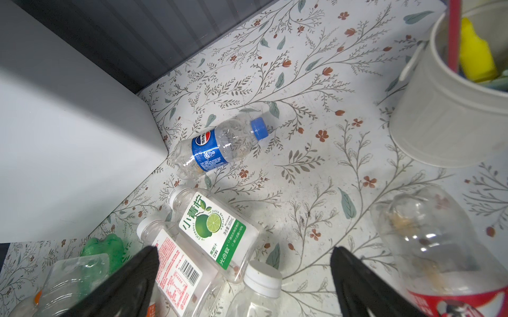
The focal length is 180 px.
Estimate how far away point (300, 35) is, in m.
0.329
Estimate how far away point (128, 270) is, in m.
0.075
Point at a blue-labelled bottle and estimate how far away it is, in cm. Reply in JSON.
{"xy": [223, 145], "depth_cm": 25.6}
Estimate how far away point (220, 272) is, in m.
0.221
